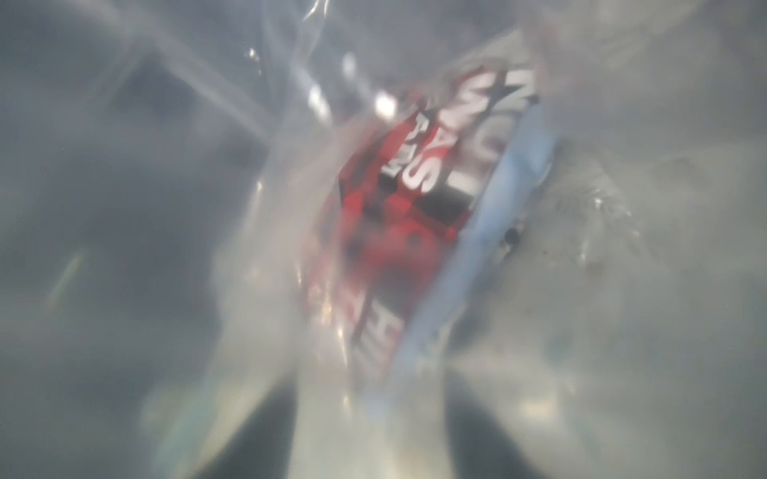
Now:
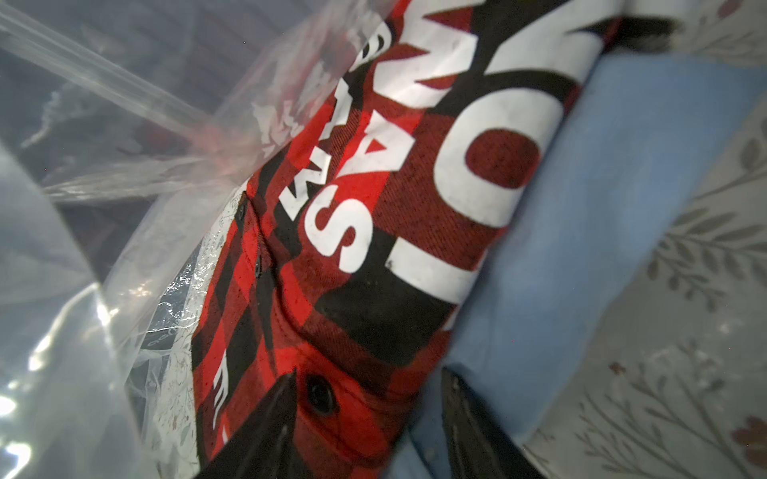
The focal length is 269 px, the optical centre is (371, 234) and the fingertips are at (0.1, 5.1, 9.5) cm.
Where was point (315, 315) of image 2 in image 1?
[411, 209]
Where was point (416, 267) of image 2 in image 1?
[460, 181]
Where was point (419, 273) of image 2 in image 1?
[461, 184]
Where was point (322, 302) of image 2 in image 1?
[414, 203]
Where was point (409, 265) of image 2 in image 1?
[456, 181]
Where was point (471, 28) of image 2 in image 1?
[486, 95]
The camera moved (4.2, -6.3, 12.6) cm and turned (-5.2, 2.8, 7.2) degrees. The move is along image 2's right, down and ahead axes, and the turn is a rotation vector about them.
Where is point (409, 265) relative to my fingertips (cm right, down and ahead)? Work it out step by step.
Same point in image 1: (456, 181)
Lens distortion: small, but non-square pixels can throw off triangulation
Depth ≈ 8.5 cm
Right of the camera = (x - centre x) * depth / focal length = (409 - 371) * 8.5 / 269 = 1.2 cm
Down from the camera = (y - centre y) * depth / focal length = (265 - 234) * 8.5 / 269 = 1.0 cm
From the fingertips = (right, down, depth) - fingertips = (1.2, 1.0, 8.5) - (0.1, 5.1, 9.5) = (1.1, -4.1, -1.0) cm
If I closed now, would that point be between the fingertips? no
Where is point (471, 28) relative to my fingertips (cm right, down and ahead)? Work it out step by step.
Same point in image 1: (486, 95)
Lens distortion: small, but non-square pixels can throw off triangulation
Depth ≈ 9.3 cm
Right of the camera ≈ 3.5 cm
Down from the camera ≈ -6.6 cm
From the fingertips = (right, down, depth) - fingertips = (3.5, -6.6, 9.3) - (0.1, 5.1, 9.5) = (3.4, -11.7, -0.2) cm
If I closed now, would that point be between the fingertips? no
